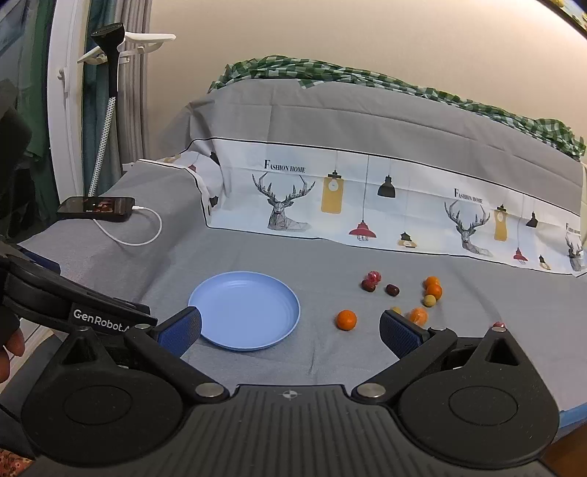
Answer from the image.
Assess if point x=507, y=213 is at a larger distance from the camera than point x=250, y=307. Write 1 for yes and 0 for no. 1
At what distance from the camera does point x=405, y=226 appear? 80.1 cm.
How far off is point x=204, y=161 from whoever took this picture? 77.1 cm.
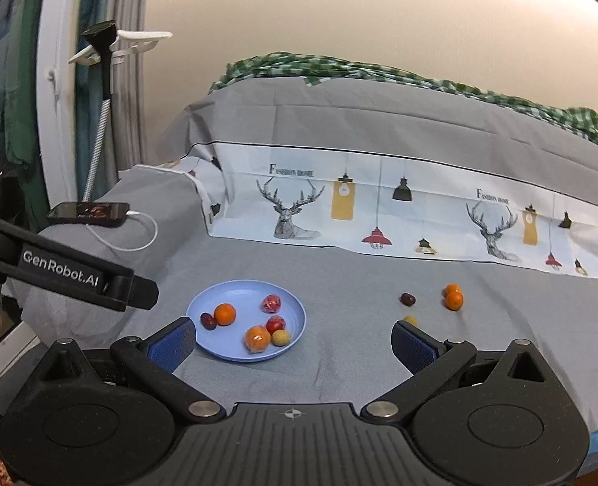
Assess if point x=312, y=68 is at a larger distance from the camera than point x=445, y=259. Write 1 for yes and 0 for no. 1
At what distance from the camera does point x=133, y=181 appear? 65.4 cm.
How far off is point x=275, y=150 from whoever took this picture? 85.6 cm.
